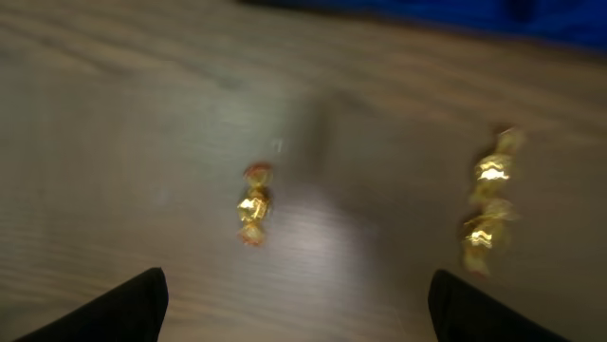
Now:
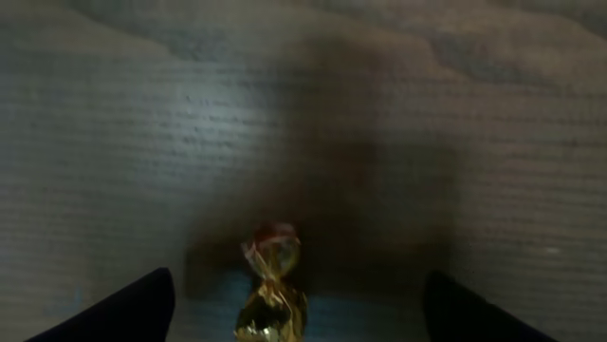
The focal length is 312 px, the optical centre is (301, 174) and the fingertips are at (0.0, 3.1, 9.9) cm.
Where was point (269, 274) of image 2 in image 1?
[254, 183]
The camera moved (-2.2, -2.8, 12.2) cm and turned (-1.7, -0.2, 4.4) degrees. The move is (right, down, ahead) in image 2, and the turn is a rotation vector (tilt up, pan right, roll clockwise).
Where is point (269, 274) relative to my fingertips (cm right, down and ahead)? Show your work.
In image 1: (254, 183)
Lens distortion: small
With the camera's turn undone = (254, 183) rotated by (1.7, 0.2, -4.4) degrees = (256, 177)
Shift in y = 177 - 274 = -97 px
Pixels from centre = 177 - 174 = 3 px
Depth = (focal length * move down - pixels from centre * move ahead) / shift = (312 * (-2.8) - 3 * 12.2) / (-97) = (-873.6 - 36.6) / (-97) = -910.2 / (-97) = 9.4 cm
Right of the camera = (x - centre x) * depth / focal length = (269 - 301) * 9.4 / 312 = -1.0 cm
Down from the camera = (y - centre y) * depth / focal length = (274 - 174) * 9.4 / 312 = 3.0 cm
Offset = (right, down, depth) - fingertips = (-1.0, 3.0, 9.4) - (0.0, 3.1, 9.9) = (-1.0, -0.1, -0.5) cm
Between the fingers? yes
